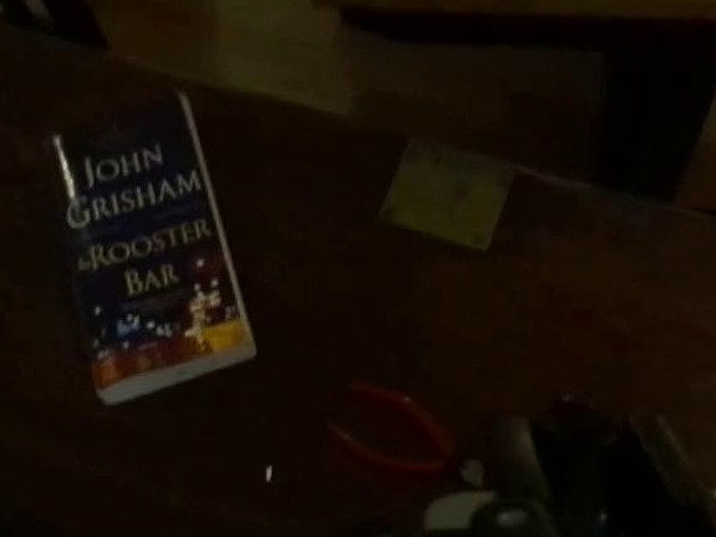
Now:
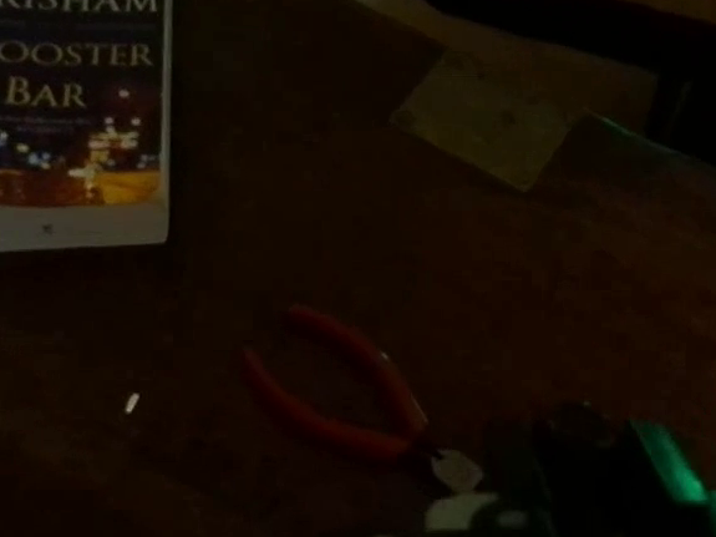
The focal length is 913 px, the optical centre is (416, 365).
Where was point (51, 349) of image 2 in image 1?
[209, 448]
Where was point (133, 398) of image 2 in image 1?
[269, 469]
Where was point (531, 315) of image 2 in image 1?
[506, 347]
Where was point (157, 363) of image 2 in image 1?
[273, 441]
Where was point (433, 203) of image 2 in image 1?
[424, 278]
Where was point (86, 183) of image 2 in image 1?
[198, 339]
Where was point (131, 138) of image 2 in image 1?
[215, 297]
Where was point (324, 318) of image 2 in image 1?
[372, 388]
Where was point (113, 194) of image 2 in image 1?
[217, 343]
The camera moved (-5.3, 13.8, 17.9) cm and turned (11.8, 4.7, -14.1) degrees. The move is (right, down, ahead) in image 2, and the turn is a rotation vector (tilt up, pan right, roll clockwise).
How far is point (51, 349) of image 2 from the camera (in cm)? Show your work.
Same point in image 1: (209, 448)
Lens distortion: small
With the camera's turn undone = (209, 448) rotated by (-11.8, -4.7, 14.1) degrees = (81, 580)
Disparity in y = 580 - 349 = 231 px
Pixels from centre = 580 - 365 = 215 px
Depth = (focal length * move down - pixels from centre * move ahead) / disparity = (913 * 13.8 - 215 * 17.9) / 231 = (12599.4 - 3848.5) / 231 = 8750.9 / 231 = 37.9 cm
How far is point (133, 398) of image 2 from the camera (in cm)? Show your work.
Same point in image 1: (269, 469)
Lens distortion: small
With the camera's turn undone = (269, 469) rotated by (-11.8, -4.7, 14.1) degrees = (137, 617)
Disparity in y = 617 - 398 = 219 px
Pixels from centre = 617 - 365 = 252 px
Depth = (focal length * move down - pixels from centre * move ahead) / disparity = (913 * 13.8 - 252 * 17.9) / 219 = (12599.4 - 4510.8) / 219 = 8088.6 / 219 = 36.9 cm
